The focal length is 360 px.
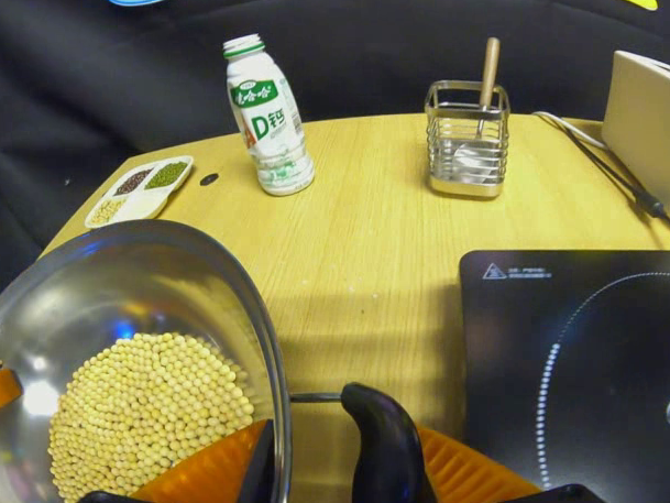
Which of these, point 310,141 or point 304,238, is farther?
point 310,141

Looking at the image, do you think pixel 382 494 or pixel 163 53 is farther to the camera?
pixel 163 53

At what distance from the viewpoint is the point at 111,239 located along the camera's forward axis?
19.3 centimetres

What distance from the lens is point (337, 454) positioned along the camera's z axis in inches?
7.19

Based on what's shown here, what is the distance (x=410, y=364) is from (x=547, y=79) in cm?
66.7

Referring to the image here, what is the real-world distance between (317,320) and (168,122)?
23.21 inches

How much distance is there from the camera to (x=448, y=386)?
0.204m

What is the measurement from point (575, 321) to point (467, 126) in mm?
213

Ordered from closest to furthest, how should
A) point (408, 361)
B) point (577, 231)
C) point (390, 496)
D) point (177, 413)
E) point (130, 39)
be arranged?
point (390, 496), point (177, 413), point (408, 361), point (577, 231), point (130, 39)

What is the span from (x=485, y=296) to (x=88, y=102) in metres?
0.747

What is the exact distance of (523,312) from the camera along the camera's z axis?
0.582 ft

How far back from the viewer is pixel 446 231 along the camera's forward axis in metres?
0.313

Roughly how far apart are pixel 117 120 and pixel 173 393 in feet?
2.136

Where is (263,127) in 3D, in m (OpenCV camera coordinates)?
(-0.073, -0.146, 0.339)

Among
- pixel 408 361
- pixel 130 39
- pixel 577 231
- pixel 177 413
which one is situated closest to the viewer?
pixel 177 413

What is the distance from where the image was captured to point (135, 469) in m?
0.138

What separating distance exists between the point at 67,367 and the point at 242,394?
0.148m

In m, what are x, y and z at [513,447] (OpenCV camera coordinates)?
(0.083, 0.100, 0.123)

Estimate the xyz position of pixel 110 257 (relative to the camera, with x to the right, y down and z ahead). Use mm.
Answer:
(-145, 2, 197)

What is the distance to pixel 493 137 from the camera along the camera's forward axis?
28.6 cm

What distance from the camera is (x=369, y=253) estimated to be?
0.311m

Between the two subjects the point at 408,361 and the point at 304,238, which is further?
the point at 304,238

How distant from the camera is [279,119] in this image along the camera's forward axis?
339 mm
